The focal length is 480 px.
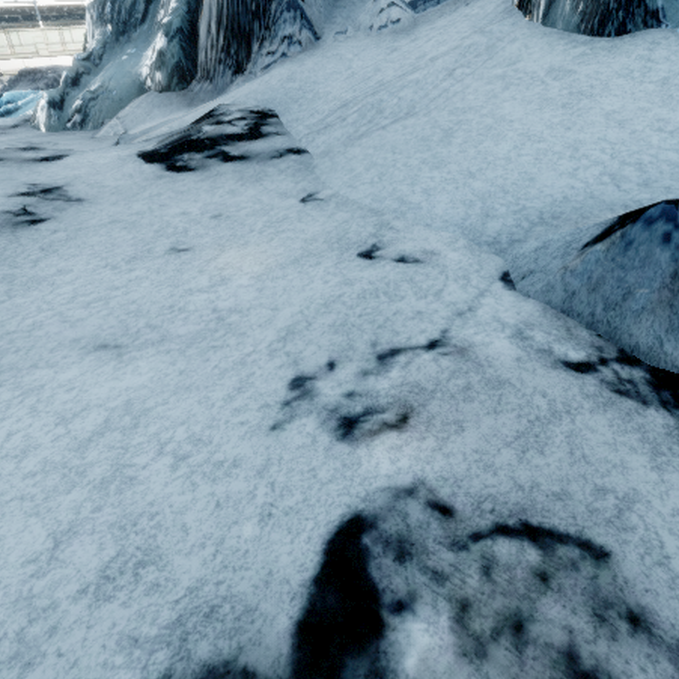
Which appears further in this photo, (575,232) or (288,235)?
(288,235)

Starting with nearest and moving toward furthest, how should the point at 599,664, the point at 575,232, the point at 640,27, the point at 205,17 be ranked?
the point at 599,664 < the point at 575,232 < the point at 640,27 < the point at 205,17

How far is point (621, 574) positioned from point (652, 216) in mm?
1372

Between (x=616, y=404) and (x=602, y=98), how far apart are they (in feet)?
9.73

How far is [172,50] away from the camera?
9333 mm

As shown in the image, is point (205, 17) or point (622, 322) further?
point (205, 17)

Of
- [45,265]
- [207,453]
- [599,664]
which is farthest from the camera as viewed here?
[45,265]

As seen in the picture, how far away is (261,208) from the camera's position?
3686 mm

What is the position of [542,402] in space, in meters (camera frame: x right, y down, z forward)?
(0.64, 0.20, 1.59)

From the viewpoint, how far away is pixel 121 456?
150 centimetres

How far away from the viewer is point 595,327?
198 cm

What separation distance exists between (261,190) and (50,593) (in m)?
3.49

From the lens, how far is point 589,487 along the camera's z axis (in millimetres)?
1322

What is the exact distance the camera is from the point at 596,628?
102cm

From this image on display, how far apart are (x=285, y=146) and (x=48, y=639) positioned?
475 centimetres

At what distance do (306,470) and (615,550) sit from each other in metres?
0.78

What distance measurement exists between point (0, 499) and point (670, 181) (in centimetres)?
335

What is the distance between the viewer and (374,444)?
144 cm

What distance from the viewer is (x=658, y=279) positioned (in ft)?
6.08

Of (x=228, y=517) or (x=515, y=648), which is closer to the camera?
(x=515, y=648)

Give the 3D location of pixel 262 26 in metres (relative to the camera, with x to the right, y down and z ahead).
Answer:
(-1.30, -5.20, 7.91)

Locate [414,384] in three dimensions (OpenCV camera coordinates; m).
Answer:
(0.25, 0.16, 1.68)

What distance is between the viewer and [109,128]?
29.4 feet
